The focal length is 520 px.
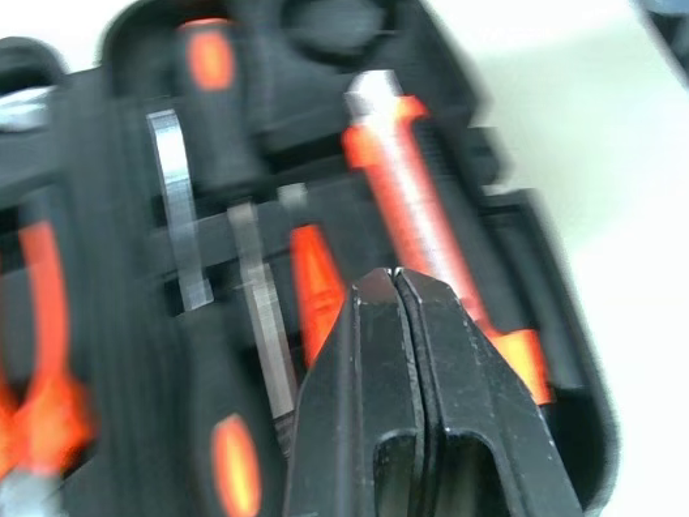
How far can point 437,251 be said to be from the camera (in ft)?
0.573

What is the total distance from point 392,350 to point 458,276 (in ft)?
0.354

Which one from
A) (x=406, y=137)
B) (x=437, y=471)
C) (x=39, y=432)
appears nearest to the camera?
(x=437, y=471)

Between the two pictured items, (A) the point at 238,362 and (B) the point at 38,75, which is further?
(B) the point at 38,75

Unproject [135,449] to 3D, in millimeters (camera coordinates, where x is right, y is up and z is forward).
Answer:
(-65, -59, 159)

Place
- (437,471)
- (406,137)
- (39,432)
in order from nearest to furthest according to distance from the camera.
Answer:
(437,471) < (39,432) < (406,137)

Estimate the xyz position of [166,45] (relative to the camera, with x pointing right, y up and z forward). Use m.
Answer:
(-0.079, 0.095, 0.229)

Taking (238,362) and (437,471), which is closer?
(437,471)

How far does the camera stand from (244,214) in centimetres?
19.1

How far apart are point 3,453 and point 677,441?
0.721 ft

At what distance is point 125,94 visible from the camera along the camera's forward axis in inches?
8.61

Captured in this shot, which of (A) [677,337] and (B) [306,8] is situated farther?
(B) [306,8]

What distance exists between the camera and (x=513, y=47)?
23.1 centimetres

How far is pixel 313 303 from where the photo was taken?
0.177 metres

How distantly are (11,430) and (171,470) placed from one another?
0.057 m

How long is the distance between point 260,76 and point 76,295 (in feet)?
0.360

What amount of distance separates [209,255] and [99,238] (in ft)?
0.131

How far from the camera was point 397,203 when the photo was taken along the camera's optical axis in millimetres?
184

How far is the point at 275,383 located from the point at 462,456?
0.119m

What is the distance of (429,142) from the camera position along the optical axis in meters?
0.191

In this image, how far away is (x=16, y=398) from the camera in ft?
0.581

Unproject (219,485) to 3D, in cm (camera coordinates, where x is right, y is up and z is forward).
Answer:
(-3.7, -6.8, 15.5)

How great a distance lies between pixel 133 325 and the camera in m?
0.174
